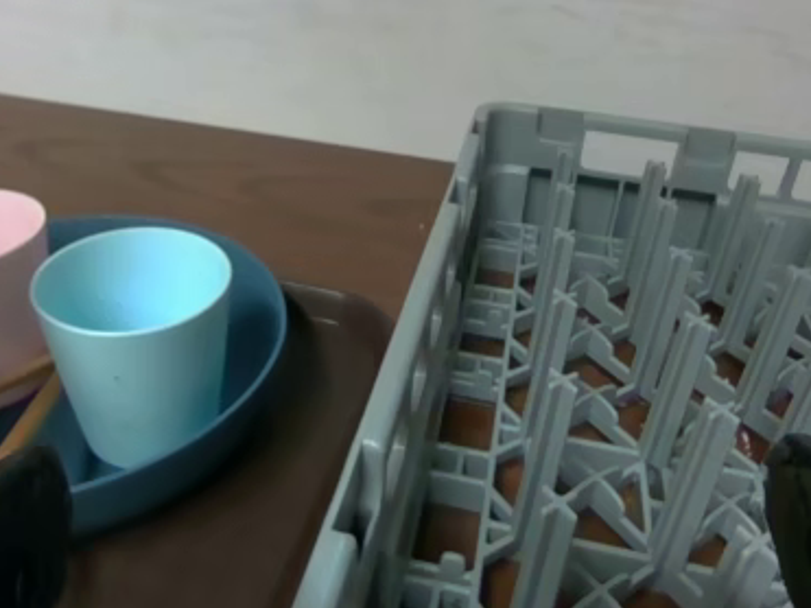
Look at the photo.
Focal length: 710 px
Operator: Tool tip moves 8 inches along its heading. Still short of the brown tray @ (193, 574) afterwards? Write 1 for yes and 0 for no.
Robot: 0
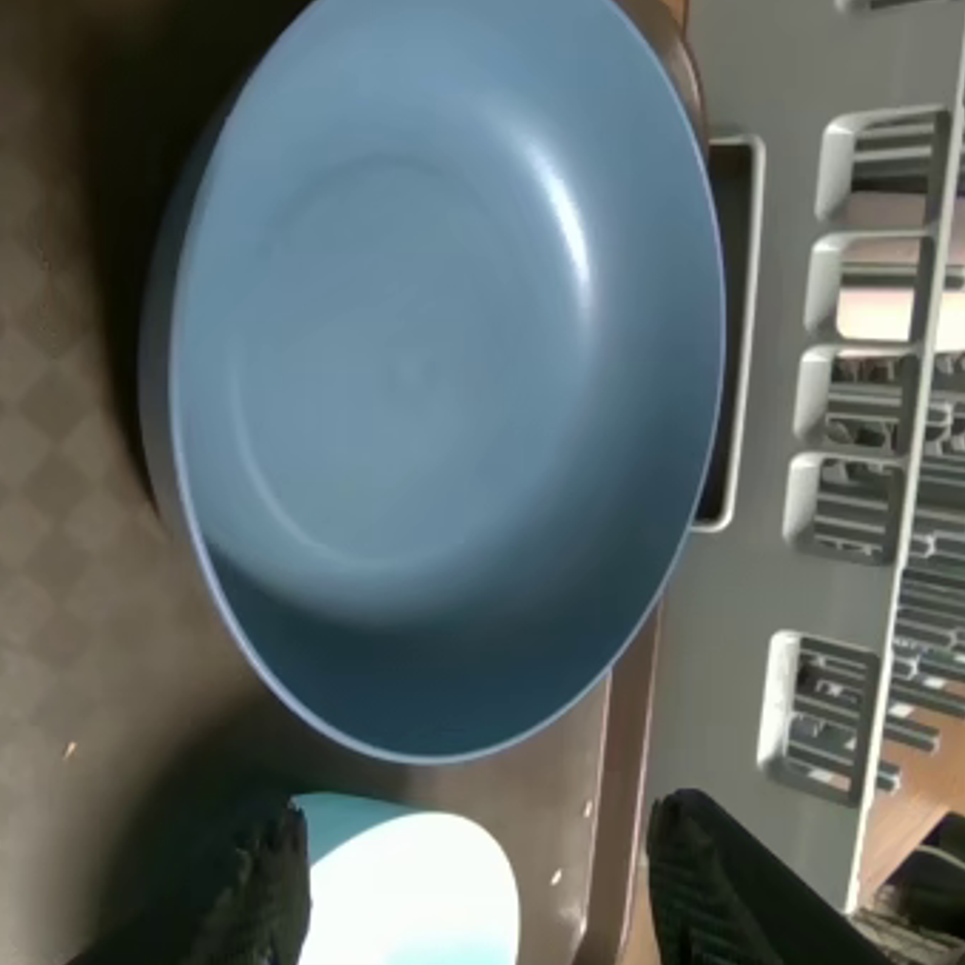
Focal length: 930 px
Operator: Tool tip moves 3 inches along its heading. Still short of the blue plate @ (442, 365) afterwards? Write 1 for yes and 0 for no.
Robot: 1
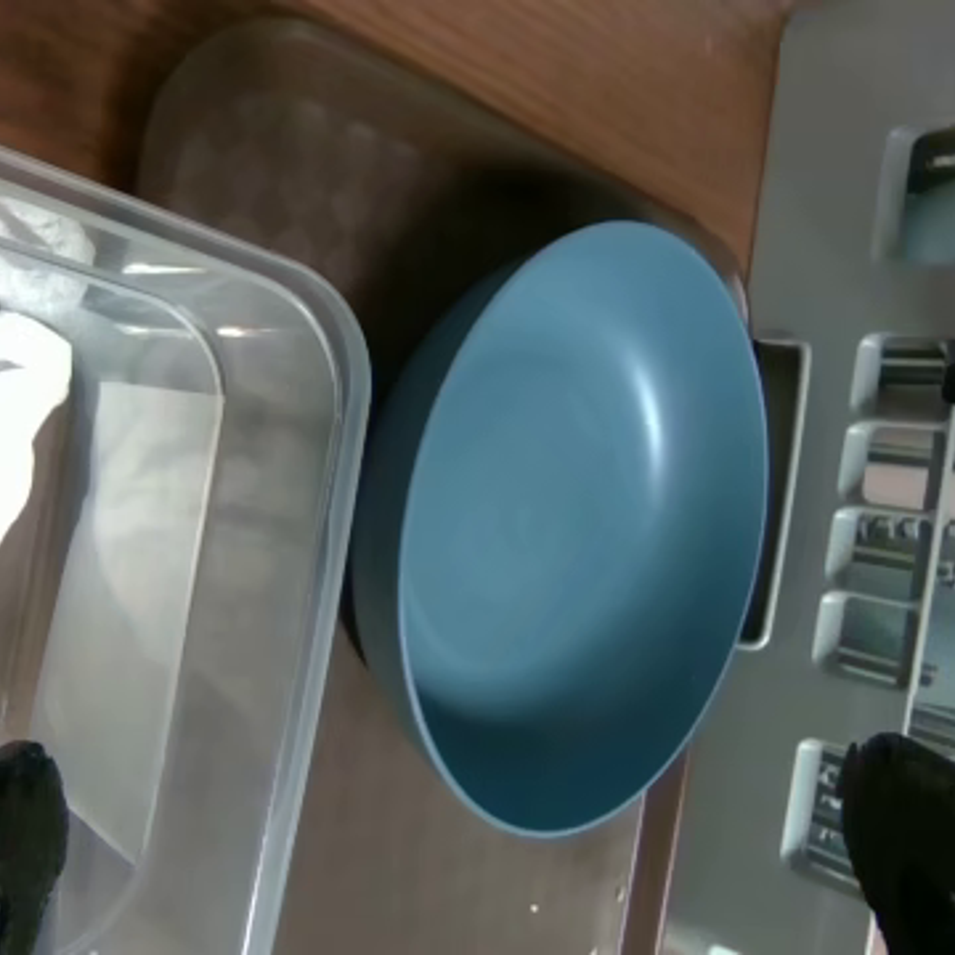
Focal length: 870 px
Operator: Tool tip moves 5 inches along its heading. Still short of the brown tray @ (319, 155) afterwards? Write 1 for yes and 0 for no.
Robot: 1
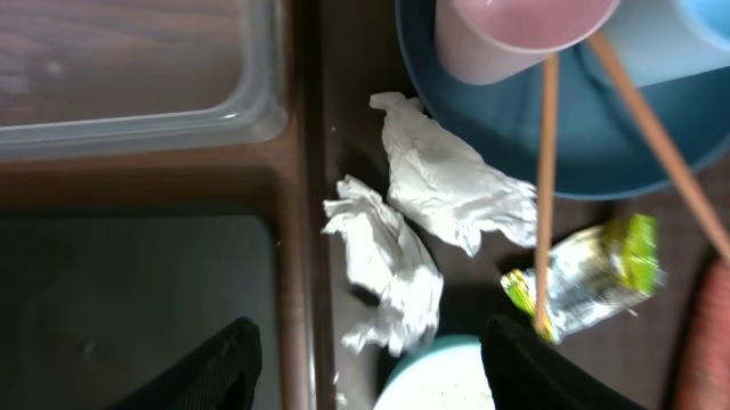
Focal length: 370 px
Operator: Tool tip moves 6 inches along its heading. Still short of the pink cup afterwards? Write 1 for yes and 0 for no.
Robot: 0
